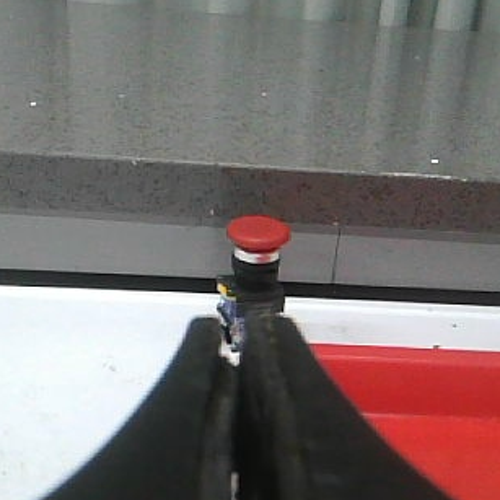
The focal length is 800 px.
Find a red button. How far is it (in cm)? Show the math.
Location: (256, 232)
Opposite edges: (227, 233), (290, 233)
Apparent size = 290 − 227 = 63 px
Actual size ≈ 3.7 cm
Depth = focal length × actual size / apparent size = 800 × 3.7 / 63 = 47.0 cm
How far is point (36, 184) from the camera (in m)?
0.519
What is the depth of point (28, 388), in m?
0.439
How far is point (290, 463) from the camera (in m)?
0.080
